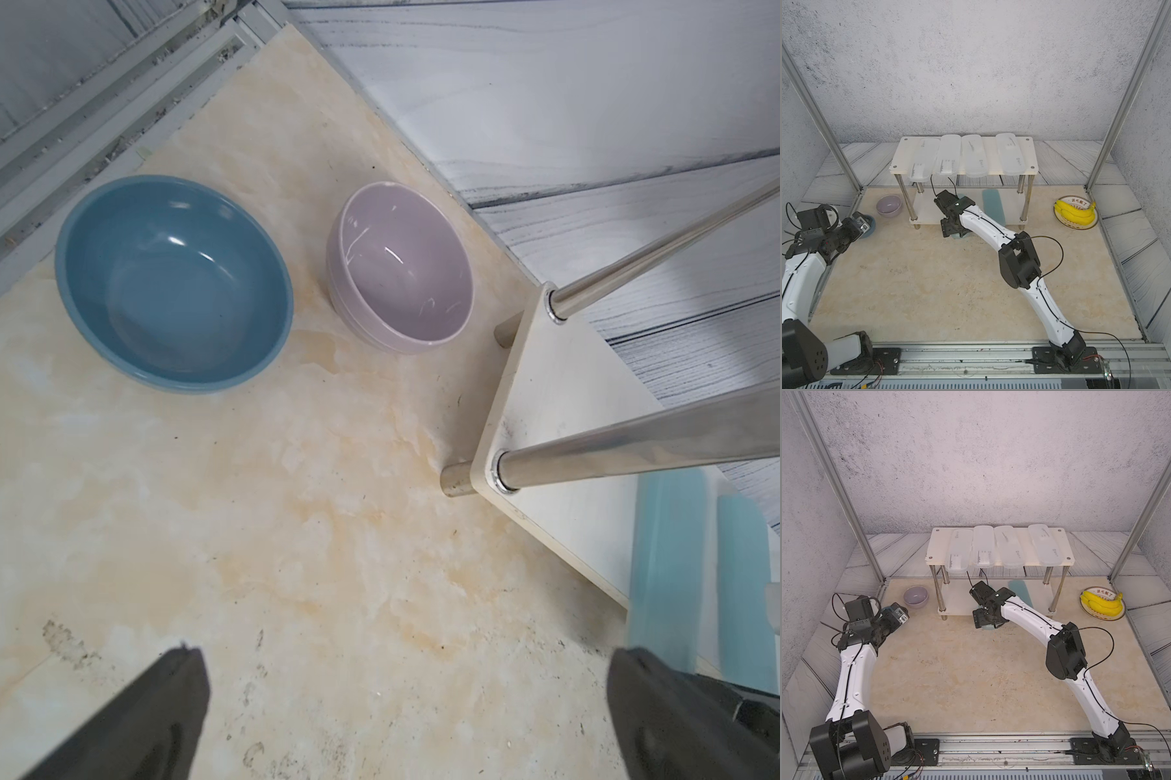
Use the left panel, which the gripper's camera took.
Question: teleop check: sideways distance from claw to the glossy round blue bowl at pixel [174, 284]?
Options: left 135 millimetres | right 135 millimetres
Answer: left 135 millimetres

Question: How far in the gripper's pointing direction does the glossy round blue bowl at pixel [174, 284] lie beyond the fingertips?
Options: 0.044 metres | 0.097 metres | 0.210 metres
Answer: 0.210 metres

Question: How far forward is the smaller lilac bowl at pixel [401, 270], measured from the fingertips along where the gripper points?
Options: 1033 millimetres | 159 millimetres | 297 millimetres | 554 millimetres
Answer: 297 millimetres

